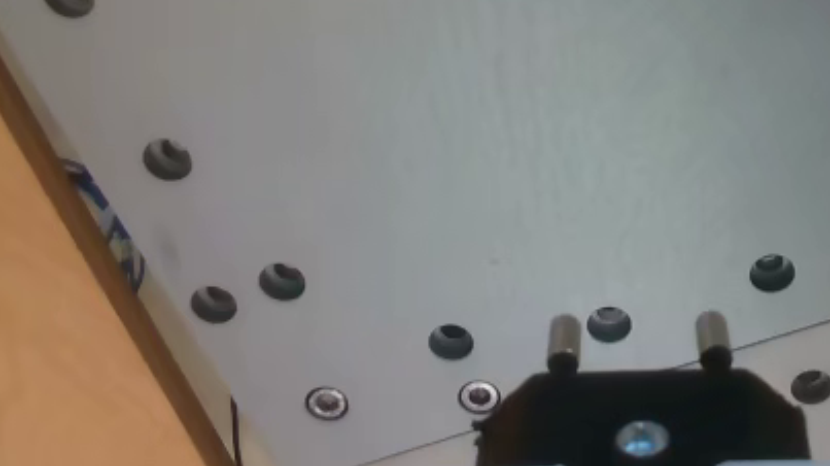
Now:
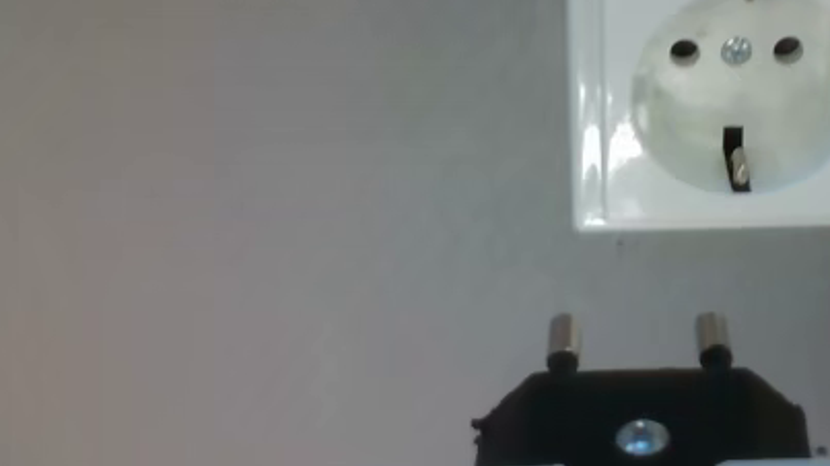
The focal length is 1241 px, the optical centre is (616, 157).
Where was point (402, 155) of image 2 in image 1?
out of view
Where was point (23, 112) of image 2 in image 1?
out of view
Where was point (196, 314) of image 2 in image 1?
[597, 38]
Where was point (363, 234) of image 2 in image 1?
out of view
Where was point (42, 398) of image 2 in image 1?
[485, 92]
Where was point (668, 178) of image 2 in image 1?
out of view
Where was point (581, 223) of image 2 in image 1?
out of view
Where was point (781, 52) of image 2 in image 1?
out of view
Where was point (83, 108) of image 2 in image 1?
out of view
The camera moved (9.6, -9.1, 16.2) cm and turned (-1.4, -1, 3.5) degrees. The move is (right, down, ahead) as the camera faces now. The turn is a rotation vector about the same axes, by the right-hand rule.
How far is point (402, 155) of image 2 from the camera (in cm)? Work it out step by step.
Same point in image 1: out of view, so can't triangulate
Depth ≈ 27.5 cm
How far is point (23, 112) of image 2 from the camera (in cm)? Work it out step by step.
Same point in image 1: out of view, so can't triangulate
Depth ≈ 26.8 cm
